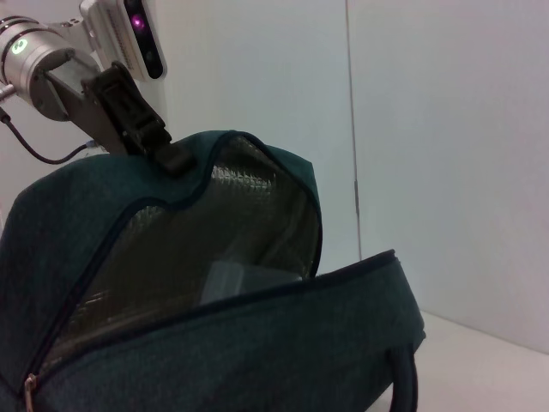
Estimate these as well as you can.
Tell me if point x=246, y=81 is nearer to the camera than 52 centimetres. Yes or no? no
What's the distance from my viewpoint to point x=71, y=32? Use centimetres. 42.0 centimetres
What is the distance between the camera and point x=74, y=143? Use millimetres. 1258 millimetres
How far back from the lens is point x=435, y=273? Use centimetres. 57.2 centimetres
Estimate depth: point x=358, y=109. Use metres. 0.618 metres
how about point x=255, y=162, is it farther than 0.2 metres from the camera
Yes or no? yes
